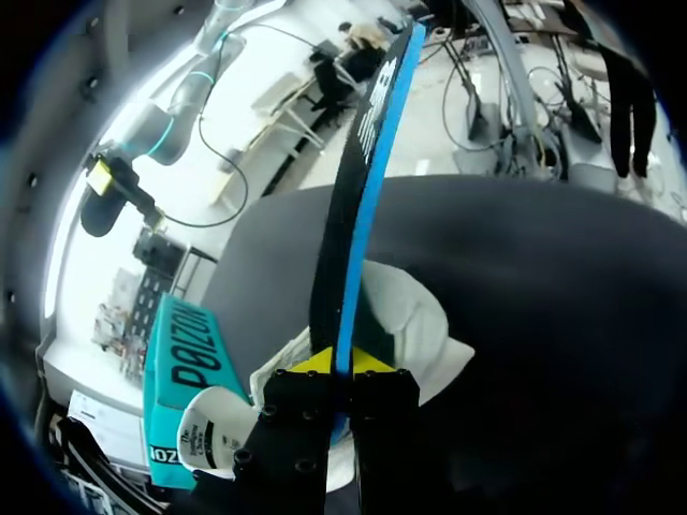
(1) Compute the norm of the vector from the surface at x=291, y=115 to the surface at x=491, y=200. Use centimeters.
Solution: 295.2
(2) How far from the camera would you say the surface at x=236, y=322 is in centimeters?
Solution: 42.8
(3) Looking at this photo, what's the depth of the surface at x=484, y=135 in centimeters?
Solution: 71.7
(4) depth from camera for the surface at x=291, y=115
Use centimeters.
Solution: 236.7
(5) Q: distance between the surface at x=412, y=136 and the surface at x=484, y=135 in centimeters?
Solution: 101.8
